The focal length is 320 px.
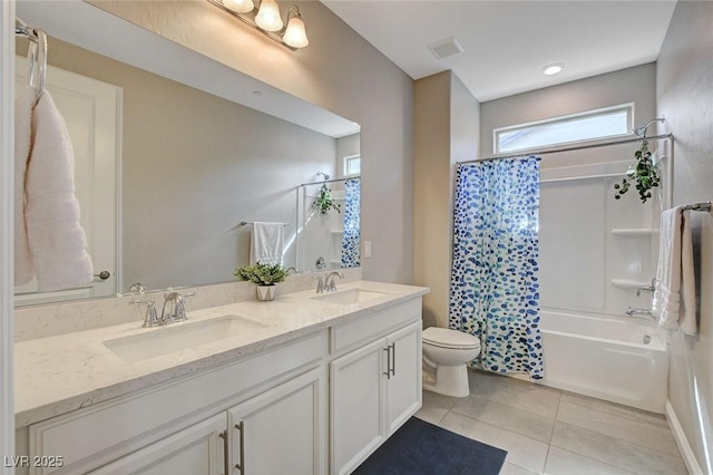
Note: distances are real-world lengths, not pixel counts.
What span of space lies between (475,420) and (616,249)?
204 cm

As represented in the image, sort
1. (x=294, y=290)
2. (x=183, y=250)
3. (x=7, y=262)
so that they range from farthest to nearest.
1. (x=294, y=290)
2. (x=183, y=250)
3. (x=7, y=262)

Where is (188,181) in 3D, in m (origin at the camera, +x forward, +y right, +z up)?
(1.43, -0.74, 0.25)

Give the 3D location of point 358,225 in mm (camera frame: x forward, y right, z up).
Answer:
(2330, 12, 84)

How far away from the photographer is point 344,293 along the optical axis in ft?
6.63

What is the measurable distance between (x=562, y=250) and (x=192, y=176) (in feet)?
10.7

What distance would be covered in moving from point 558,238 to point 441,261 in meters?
1.29

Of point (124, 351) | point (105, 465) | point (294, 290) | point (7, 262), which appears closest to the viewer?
point (7, 262)

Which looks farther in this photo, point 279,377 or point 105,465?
point 279,377

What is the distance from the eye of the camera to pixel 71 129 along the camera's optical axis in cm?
111

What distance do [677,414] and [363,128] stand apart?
105 inches

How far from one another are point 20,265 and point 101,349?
1.16ft

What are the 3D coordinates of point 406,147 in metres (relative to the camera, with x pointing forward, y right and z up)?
(2.87, 0.44, 0.80)

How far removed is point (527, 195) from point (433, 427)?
1.94 meters

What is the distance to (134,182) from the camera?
4.14 ft

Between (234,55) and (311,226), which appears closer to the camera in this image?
(234,55)

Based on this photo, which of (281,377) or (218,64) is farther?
(218,64)

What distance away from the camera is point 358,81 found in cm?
234

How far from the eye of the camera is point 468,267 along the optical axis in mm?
2854

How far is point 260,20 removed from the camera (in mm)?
1583

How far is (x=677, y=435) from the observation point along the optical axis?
74.0 inches

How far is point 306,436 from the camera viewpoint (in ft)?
4.21

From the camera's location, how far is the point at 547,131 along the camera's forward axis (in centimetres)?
322
